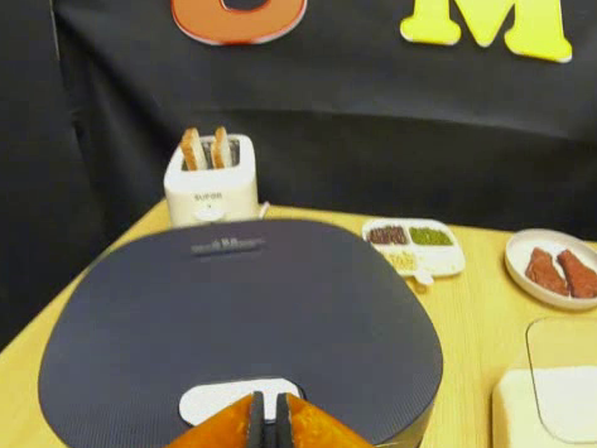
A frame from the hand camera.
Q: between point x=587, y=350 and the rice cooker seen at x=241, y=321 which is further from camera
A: point x=587, y=350
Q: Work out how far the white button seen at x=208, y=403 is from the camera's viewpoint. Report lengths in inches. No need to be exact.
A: 6
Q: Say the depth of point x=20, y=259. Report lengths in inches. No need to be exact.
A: 29
